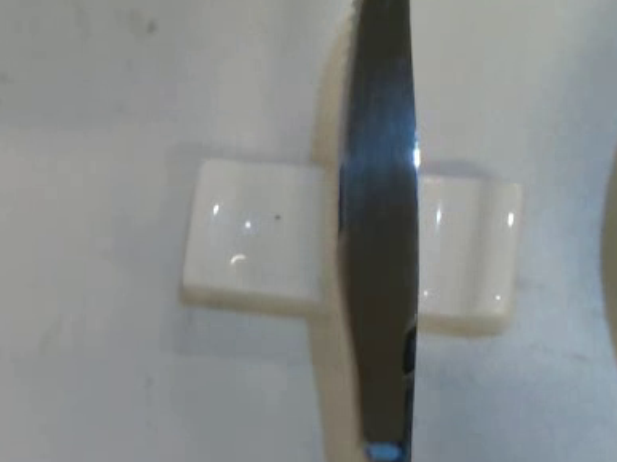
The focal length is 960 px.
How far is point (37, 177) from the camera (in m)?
0.244
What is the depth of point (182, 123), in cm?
23.7
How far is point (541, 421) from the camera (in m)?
0.214
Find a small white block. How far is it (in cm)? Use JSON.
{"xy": [254, 252], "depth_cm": 21.5}
